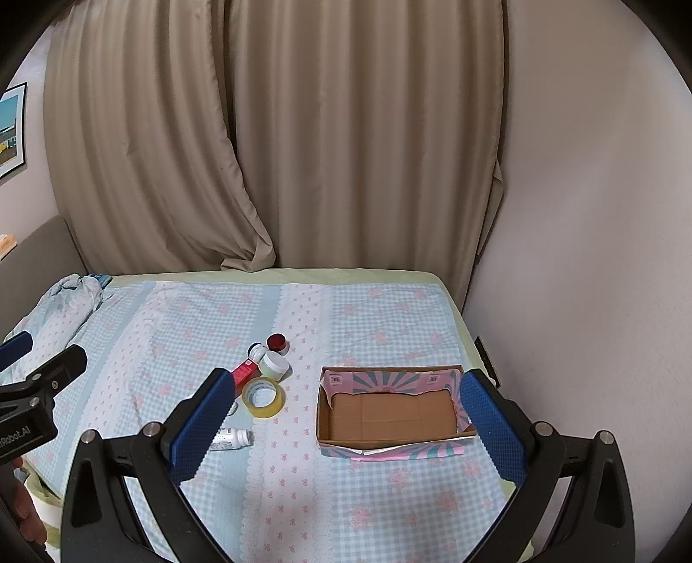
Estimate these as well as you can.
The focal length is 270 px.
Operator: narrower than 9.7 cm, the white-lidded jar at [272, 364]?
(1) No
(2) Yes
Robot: (2)
